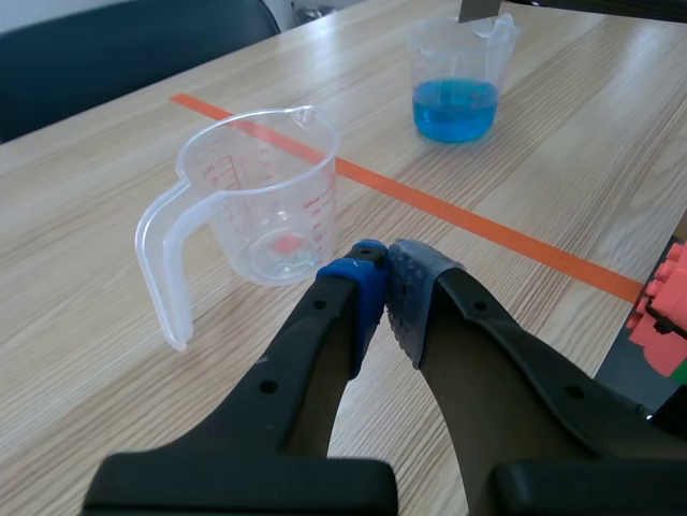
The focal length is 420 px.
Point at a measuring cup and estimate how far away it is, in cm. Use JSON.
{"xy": [256, 172], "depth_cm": 29.7}
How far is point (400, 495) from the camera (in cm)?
18.5
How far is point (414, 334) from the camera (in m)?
0.116
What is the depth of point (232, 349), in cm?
24.8
